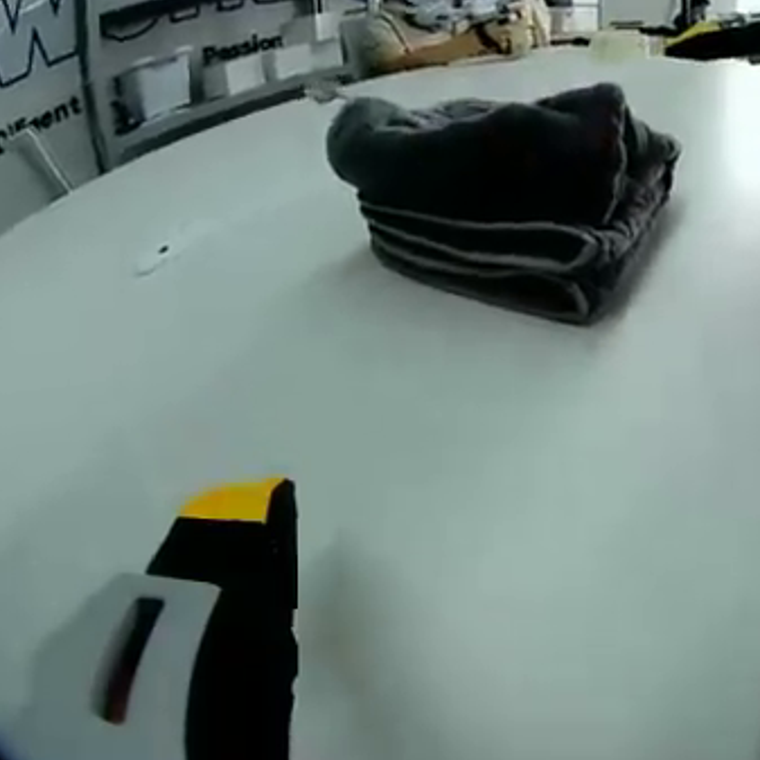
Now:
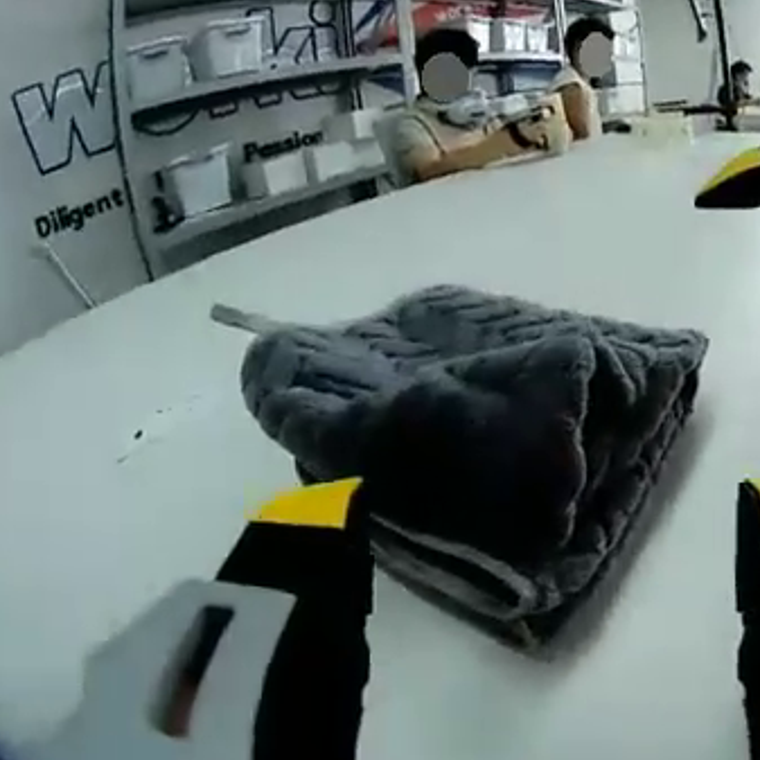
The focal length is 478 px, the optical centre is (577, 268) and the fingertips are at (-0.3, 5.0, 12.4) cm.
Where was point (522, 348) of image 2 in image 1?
[573, 90]
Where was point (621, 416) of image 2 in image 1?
[632, 154]
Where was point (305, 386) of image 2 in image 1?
[398, 126]
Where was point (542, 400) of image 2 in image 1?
[598, 113]
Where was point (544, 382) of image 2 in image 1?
[598, 104]
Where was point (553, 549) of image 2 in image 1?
[601, 216]
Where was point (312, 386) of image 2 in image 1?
[404, 126]
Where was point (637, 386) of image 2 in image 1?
[642, 141]
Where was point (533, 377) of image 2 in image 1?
[589, 102]
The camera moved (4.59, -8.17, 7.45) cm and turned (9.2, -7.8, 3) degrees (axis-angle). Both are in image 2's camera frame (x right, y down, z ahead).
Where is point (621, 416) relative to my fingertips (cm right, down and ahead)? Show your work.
Same point in image 1: (632, 154)
Lens distortion: small
Corrected for the turn = (632, 154) rotated by (-9.2, 7.8, -3) degrees = (693, 227)
Shift in y = 227 - 416 = -189 px
Pixels from centre = 227 - 268 = -41 px
Depth = (focal length · move down - pixels from centre · move ahead) / shift = (478 · (-8.17) - (-41) · 7.45) / (-189) = (-3905.26 - (-305.45)) / (-189) = -3599.81 / (-189) = 19.0 cm
Right of the camera ≈ 1.8 cm
Down from the camera ≈ 6.1 cm
From the fingertips = (right, down, depth) - fingertips = (1.8, 6.1, 19.0) - (-0.3, 5.0, 12.4) = (2.1, 1.1, 6.6) cm
Is that point where the fingertips would close? no
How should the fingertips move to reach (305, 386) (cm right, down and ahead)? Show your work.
Same point in image 1: (398, 126)
Lens distortion: too large to triangulate
Depth by eye ≈ 17.3 cm
Right of the camera ≈ -11.4 cm
Down from the camera ≈ 4.9 cm
From the fingertips = (right, down, depth) - fingertips = (-11.4, 4.9, 17.3) - (-0.3, 5.0, 12.4) = (-11.1, -0.1, 4.9) cm
Is that point where the fingertips would close? no
